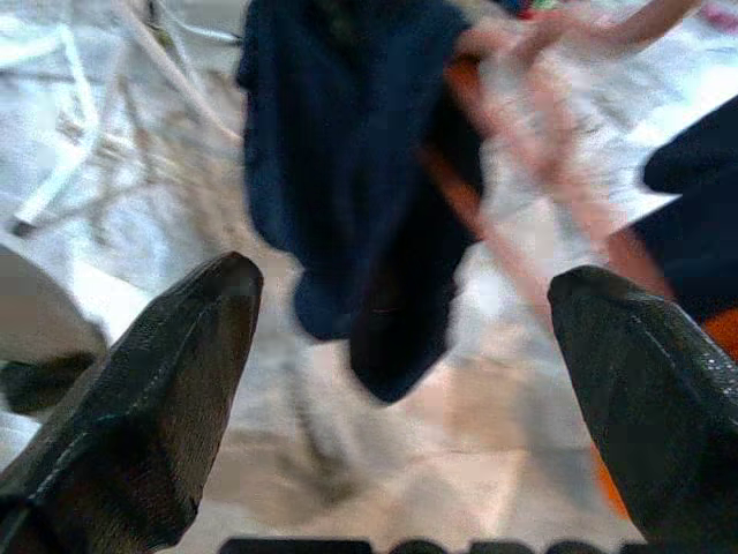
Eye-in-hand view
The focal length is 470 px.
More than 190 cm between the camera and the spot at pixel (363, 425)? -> nope
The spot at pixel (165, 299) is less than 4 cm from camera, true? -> nope
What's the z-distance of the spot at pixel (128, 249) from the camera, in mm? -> ~892 mm
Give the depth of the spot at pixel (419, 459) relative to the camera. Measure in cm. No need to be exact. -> ~80 cm
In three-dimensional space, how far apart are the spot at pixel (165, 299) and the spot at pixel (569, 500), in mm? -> ~919 mm
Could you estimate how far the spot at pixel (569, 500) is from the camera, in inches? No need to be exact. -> ~32 in
